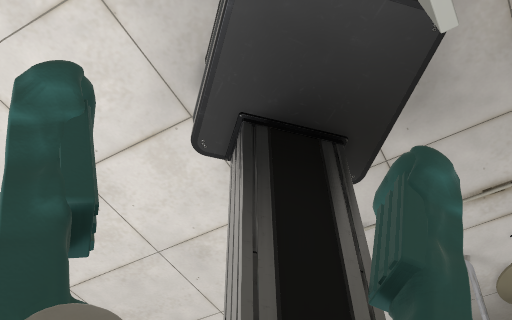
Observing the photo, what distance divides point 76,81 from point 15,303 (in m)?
0.05

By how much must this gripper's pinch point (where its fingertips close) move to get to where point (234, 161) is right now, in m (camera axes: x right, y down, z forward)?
(-0.041, 0.008, 0.869)

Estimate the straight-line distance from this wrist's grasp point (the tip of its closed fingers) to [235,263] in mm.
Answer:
651

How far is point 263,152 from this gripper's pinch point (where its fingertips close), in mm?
808

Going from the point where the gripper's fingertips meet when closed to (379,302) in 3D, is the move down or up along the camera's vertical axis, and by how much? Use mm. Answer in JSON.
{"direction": "down", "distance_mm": 35}

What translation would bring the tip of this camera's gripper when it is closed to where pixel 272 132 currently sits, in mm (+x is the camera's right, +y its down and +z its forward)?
(36, -51, 867)

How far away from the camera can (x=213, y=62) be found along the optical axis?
92.7 centimetres

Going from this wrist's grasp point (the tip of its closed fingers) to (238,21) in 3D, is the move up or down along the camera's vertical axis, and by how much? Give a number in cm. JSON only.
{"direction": "up", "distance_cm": 24.2}

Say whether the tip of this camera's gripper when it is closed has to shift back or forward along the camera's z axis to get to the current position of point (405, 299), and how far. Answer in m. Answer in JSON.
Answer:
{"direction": "back", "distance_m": 0.027}

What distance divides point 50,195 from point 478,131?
141.5 centimetres

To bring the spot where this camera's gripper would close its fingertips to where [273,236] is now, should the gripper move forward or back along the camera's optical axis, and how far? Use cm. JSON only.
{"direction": "forward", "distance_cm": 64.5}

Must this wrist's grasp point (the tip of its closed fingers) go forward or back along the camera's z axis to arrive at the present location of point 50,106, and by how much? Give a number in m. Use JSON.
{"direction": "back", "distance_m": 0.026}

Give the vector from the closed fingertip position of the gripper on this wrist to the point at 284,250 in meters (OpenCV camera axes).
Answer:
(0.046, 0.144, 0.631)

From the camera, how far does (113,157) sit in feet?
4.53

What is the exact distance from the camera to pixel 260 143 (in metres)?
0.95

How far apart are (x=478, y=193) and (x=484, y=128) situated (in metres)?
0.25

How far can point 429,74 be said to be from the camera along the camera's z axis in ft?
4.02

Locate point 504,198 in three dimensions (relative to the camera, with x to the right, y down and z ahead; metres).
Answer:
(0.760, 0.118, 1.501)

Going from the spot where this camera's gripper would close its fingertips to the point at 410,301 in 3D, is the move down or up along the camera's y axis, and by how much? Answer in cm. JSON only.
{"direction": "down", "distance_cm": 3.2}

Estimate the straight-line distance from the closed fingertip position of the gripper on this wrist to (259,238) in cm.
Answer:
64.8
